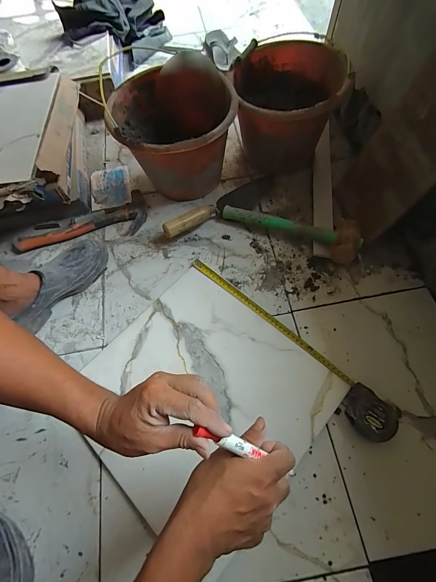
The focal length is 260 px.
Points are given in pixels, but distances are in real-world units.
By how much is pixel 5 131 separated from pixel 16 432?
2.216ft

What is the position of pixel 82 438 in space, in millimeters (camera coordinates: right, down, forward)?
(-249, 270, 485)

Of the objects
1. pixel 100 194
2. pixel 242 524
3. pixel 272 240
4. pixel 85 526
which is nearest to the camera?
pixel 242 524

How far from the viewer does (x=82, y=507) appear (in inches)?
17.33

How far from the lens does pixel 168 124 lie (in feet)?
2.187

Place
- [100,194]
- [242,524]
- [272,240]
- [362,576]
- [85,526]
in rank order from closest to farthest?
[242,524], [362,576], [85,526], [272,240], [100,194]

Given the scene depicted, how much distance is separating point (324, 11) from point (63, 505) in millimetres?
2083

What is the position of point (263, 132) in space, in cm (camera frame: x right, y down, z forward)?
(10.0, -35.2, 58.6)

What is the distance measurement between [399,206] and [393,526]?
1.751 feet

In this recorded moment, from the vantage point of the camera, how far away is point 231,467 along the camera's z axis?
0.865 ft

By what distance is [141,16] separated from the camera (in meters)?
1.020

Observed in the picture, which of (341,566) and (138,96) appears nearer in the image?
(341,566)

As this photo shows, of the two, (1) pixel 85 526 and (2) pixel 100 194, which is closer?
(1) pixel 85 526

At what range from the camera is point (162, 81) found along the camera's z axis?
2.045ft

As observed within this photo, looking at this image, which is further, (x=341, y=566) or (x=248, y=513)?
(x=341, y=566)

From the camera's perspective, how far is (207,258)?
0.623m

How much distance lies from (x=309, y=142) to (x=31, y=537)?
0.939m

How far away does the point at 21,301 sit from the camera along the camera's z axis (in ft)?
1.676

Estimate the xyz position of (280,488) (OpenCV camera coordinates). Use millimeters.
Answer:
(66, 208, 279)

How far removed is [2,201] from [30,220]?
0.132 m

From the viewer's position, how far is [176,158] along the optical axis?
52.2 centimetres

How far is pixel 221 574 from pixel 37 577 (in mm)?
281

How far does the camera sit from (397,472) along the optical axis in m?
0.438
